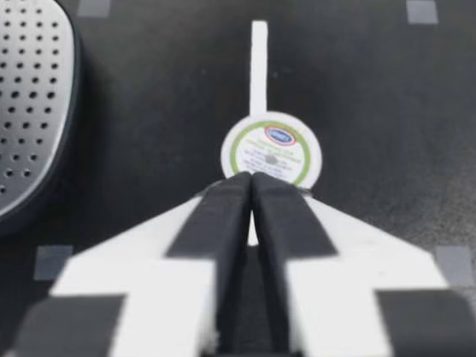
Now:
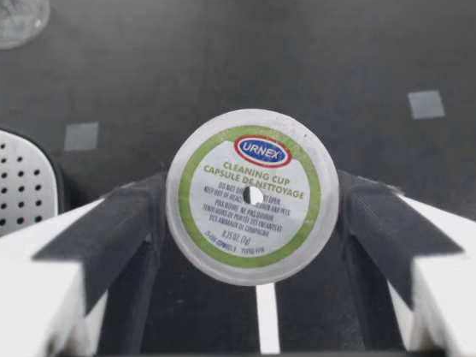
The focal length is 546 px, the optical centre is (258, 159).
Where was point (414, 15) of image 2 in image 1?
out of view
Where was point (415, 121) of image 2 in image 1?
[410, 25]
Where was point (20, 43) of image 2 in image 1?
out of view
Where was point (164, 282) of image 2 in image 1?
[165, 142]
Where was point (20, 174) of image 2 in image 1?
[36, 28]
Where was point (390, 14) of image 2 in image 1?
out of view
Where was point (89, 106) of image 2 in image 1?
out of view
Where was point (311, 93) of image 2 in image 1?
out of view
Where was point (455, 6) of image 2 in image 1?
out of view
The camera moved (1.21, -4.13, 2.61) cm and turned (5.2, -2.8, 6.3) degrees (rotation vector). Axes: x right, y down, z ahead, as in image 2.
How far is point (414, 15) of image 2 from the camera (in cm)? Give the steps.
Same point in image 1: out of view, so can't triangulate
Estimated depth ≈ 35.2 cm
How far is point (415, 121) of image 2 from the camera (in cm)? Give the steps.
Same point in image 1: (410, 25)
Lens distortion: small
Without the rotation = (410, 25) rotated by (-5.2, 2.8, -6.3) degrees = (423, 58)
Disparity in y = 58 - 121 = -63 px
Pixels from centre = 58 - 159 = -101 px
Depth = (focal length * move down - pixels from centre * move ahead) / disparity = (546 * (-4.13) - (-101) * 2.61) / (-63) = (-2254.98 - (-263.61)) / (-63) = -1991.37 / (-63) = 31.6 cm
